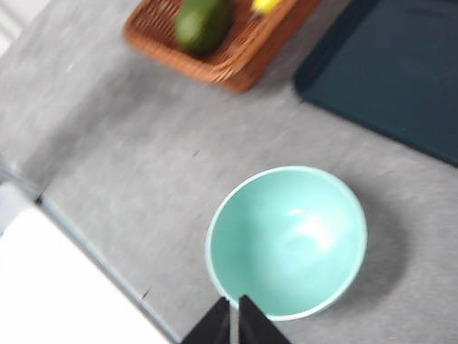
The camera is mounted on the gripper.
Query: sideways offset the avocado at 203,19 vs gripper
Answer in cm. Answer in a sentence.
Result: Seen from the wrist camera, the avocado at 203,19 is offset from the fingertips by 3.2 cm to the left.
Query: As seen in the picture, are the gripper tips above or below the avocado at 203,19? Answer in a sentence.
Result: The gripper tips appear below the avocado at 203,19 in the picture.
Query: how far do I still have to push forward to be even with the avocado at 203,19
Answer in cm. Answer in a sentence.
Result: Depth-wise, along the approach, the avocado at 203,19 lies in front of the fingers by 39.6 cm.
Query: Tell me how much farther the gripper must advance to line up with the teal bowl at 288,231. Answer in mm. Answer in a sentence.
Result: Along where the gripper points, the separation between its tips and the teal bowl at 288,231 is 218 mm.
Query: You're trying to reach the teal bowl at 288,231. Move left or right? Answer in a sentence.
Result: To reach the teal bowl at 288,231, the hand has to go right.
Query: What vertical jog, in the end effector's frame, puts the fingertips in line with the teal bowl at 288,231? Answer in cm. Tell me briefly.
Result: You'd move 7.1 cm down.
